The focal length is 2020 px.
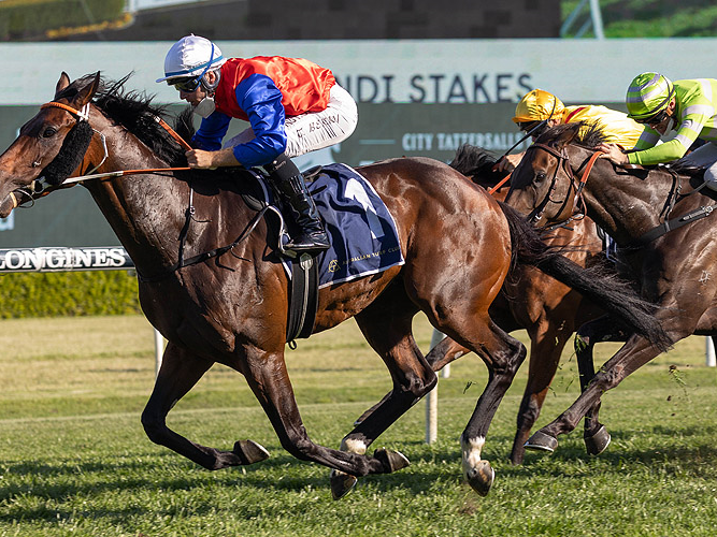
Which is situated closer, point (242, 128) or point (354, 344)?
point (242, 128)

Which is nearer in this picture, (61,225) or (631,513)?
(631,513)

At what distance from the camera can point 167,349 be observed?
27.6 ft

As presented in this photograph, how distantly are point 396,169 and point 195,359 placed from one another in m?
1.32

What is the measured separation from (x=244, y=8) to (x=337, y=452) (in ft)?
36.3

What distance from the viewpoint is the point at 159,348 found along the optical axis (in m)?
15.3

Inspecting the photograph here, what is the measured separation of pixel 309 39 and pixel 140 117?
34.6 ft

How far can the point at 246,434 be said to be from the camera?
43.6ft

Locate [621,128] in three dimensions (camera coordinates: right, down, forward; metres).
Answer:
(1.48, -0.79, 11.32)

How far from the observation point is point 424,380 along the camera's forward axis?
8896 mm

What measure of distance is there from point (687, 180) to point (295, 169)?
2.69m

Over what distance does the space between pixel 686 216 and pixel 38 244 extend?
960 cm

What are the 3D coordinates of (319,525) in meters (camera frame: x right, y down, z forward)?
(-0.15, 0.97, 7.58)

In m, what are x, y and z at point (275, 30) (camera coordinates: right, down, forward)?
(-0.75, -2.15, 18.21)

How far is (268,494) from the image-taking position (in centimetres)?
876

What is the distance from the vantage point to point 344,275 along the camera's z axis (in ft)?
26.3

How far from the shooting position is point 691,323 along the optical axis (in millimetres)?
9222

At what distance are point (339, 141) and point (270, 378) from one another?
1617 millimetres

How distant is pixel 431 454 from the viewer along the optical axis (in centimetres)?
1081

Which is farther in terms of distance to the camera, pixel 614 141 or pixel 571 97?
pixel 571 97

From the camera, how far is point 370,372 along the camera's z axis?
74.4 ft

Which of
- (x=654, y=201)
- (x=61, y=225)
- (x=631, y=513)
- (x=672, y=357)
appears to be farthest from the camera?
(x=672, y=357)

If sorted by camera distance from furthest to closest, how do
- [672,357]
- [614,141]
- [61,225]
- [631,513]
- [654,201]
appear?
[672,357]
[61,225]
[614,141]
[654,201]
[631,513]
